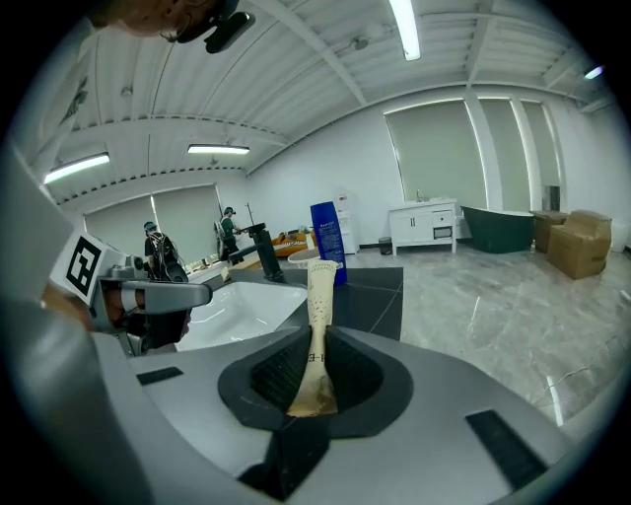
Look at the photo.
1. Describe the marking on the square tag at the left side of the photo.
It has a blocky black-and-white pattern like a fiducial marker.
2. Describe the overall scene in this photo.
A fisheye view from a gripper shows a large white room with a white ribbed ceiling, strip lights and covered windows. The gripper holds a beige tube-like item near a white sink with a black faucet, with a tall blue container close by. In the background are people wearing caps, a white cabinet, a dark green tub and cardboard boxes.
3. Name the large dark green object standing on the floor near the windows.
A bathtub
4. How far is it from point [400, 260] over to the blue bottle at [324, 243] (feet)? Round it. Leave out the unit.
7
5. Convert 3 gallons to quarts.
3 gallons is equal to 12 quarts.
